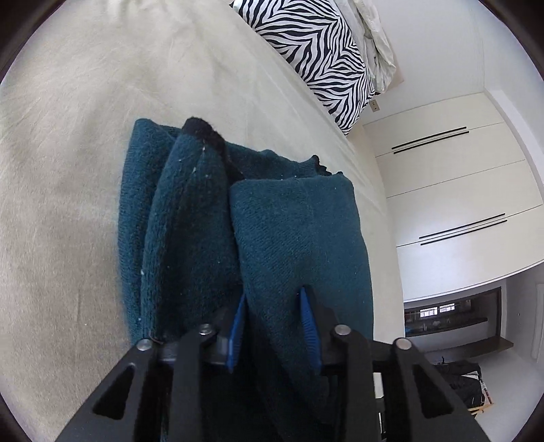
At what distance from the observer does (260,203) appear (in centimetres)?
12.4

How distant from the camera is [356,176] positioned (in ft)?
1.766

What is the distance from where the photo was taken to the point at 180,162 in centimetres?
8.2

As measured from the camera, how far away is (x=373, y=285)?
47.0 cm

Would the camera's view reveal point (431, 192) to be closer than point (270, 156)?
No

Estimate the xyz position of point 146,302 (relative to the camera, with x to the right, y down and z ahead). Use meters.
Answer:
(-0.052, 0.028, 0.072)

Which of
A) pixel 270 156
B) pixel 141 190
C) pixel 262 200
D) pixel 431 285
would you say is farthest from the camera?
pixel 431 285

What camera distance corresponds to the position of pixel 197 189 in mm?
94

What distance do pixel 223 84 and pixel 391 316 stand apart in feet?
2.623

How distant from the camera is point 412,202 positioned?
1.591 meters

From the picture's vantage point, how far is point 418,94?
4.558ft

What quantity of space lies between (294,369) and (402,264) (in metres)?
1.894

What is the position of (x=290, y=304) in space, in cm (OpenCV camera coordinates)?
(1.1, 4.1, 11.9)

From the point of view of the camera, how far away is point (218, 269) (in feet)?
0.361

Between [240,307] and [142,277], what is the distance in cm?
5.0

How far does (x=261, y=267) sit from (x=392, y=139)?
7.697 ft

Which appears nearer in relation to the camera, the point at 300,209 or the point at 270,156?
the point at 300,209

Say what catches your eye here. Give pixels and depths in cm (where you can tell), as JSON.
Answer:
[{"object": "bed", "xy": [85, 102]}, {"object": "folded garment", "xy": [210, 217], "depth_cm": 10.6}, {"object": "patterned pillow", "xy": [323, 51]}, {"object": "wardrobe", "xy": [452, 190]}]
